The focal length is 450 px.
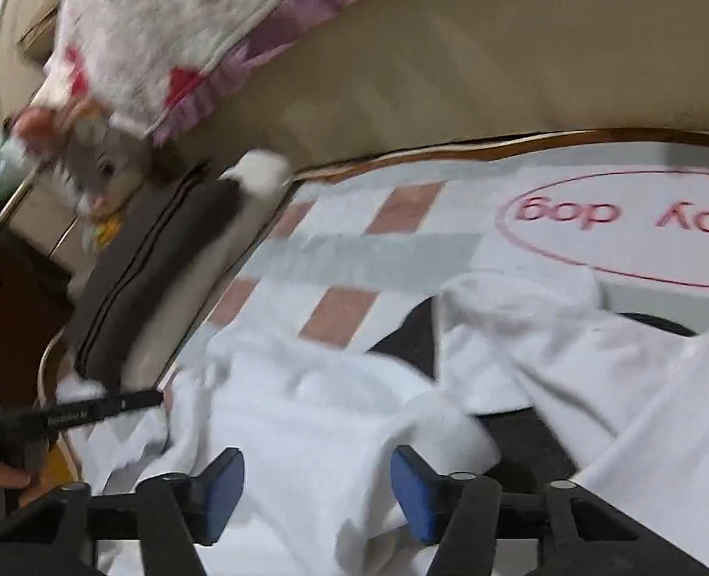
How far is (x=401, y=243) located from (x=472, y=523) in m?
0.332

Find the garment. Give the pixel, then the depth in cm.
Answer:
(628, 395), 16.6 cm

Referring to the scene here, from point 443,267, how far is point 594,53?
208 mm

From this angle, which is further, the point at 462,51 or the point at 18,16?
the point at 18,16

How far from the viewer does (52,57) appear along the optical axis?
88.1 centimetres

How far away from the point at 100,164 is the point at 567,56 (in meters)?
0.791

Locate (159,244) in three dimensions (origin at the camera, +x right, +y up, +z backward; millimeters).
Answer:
(-244, 60, -539)

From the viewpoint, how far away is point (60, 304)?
0.777 m

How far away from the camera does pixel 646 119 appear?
28.2 centimetres

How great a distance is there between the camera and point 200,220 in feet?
1.801

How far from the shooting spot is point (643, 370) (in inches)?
6.71

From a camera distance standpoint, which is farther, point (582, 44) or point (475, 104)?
point (475, 104)

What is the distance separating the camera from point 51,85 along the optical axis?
35.54 inches

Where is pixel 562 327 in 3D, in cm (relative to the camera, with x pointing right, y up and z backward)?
(9.8, -1.6, -19.7)

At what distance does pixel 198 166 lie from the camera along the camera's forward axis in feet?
1.886

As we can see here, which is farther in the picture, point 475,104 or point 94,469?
point 94,469

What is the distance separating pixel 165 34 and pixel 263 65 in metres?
0.156

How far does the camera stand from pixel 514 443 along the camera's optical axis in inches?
8.25
